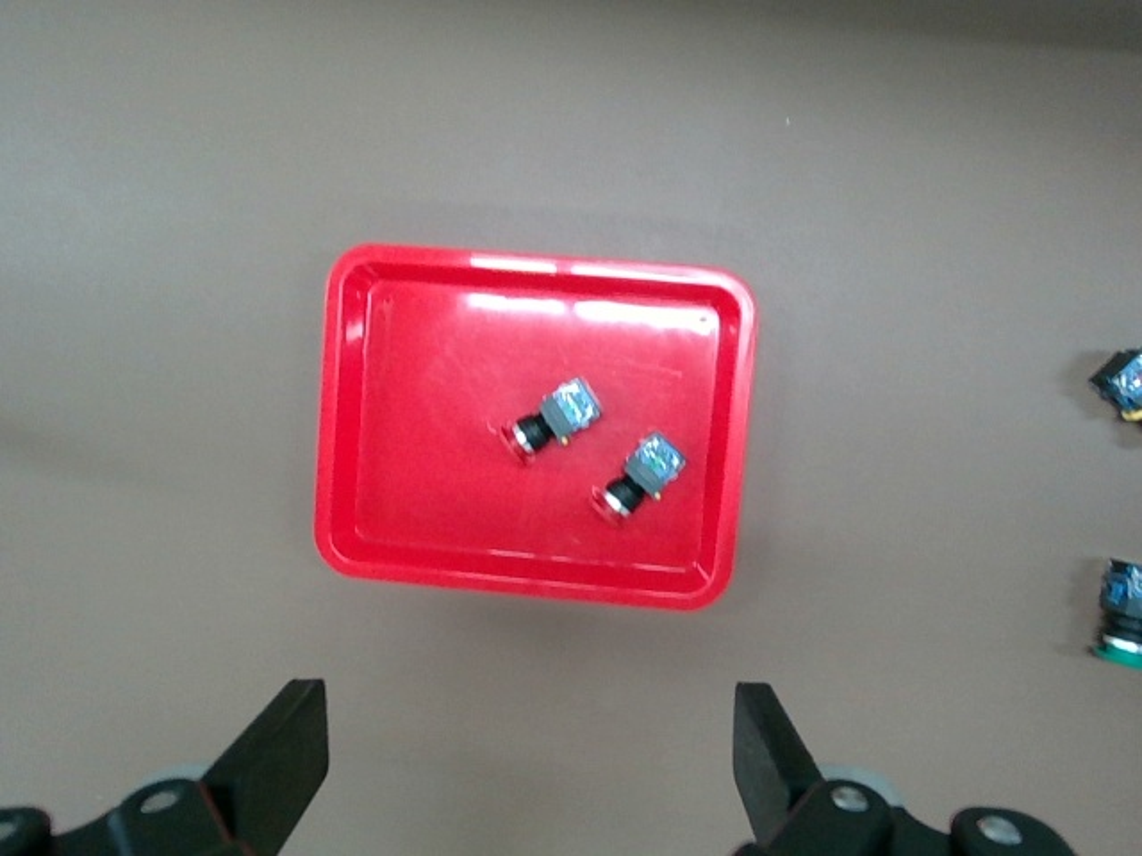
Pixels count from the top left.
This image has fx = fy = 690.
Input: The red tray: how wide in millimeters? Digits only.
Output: 333
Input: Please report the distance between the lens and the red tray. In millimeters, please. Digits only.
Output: 567
